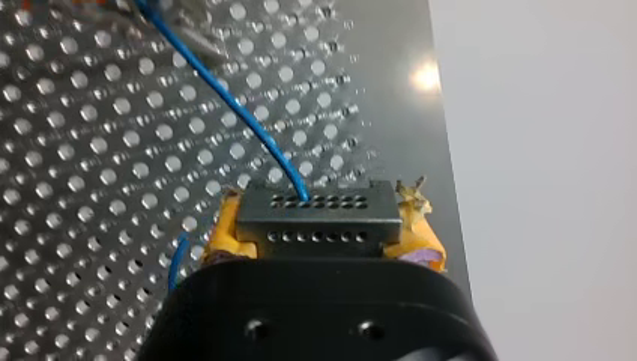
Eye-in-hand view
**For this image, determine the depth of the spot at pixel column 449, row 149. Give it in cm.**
33.6

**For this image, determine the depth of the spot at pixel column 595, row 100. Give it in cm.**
34.3

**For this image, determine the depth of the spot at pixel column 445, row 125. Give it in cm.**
31.8

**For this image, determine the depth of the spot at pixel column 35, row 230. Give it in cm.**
28.6

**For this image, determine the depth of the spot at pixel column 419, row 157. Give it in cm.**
32.0

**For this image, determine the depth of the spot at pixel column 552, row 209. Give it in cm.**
35.5

